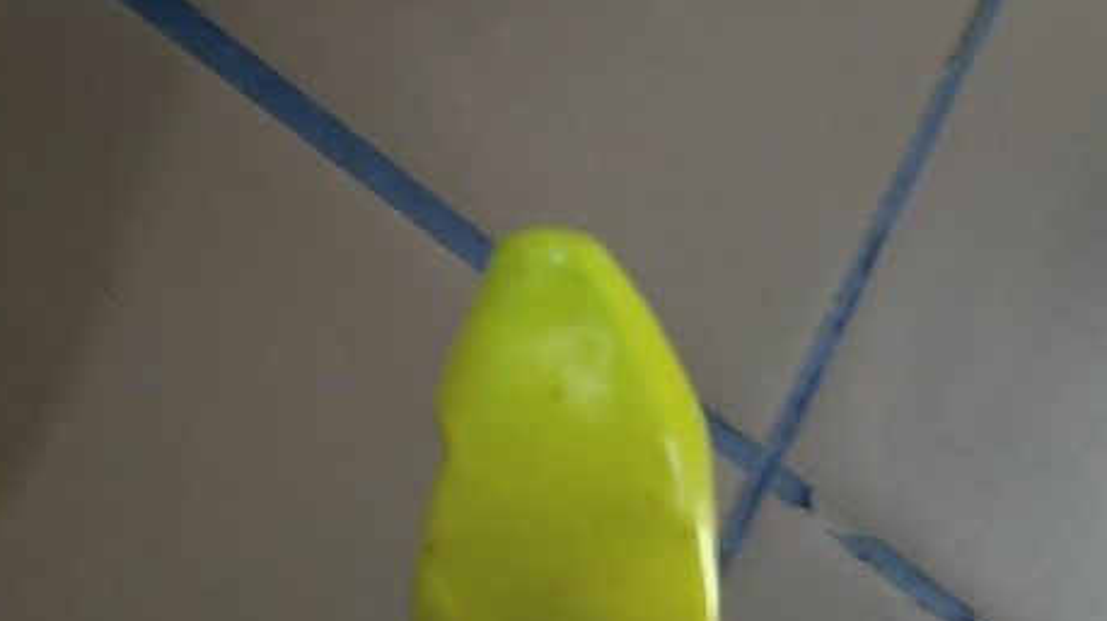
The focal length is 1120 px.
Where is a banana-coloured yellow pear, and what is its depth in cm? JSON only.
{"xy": [564, 614], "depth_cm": 12.6}
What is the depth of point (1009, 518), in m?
0.433
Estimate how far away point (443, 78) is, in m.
0.309
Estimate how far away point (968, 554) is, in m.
0.422
